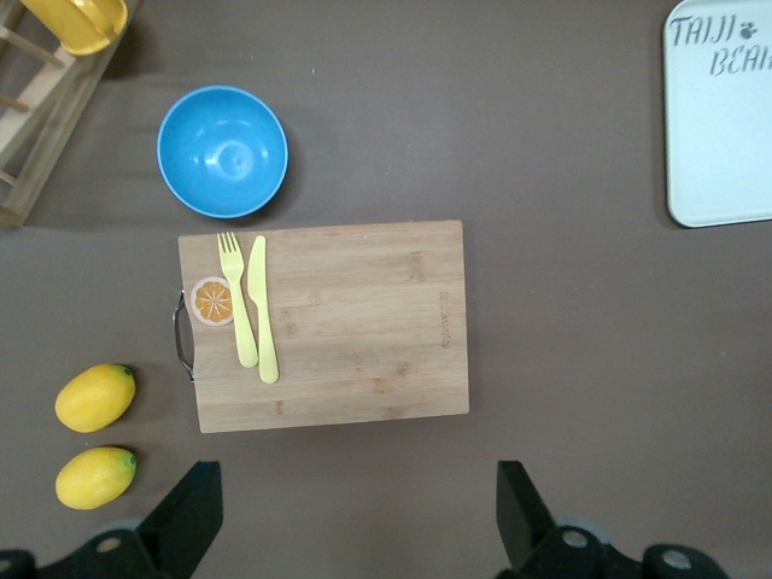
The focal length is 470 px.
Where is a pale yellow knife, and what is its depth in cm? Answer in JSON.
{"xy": [256, 276], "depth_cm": 53.9}
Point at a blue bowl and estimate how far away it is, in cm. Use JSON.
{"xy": [223, 153], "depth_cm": 52.5}
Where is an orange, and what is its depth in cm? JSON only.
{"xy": [210, 296], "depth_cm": 53.8}
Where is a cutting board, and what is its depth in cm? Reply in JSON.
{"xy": [368, 300], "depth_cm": 55.4}
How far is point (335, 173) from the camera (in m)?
0.55
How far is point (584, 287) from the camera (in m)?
0.58
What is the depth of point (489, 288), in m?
0.58
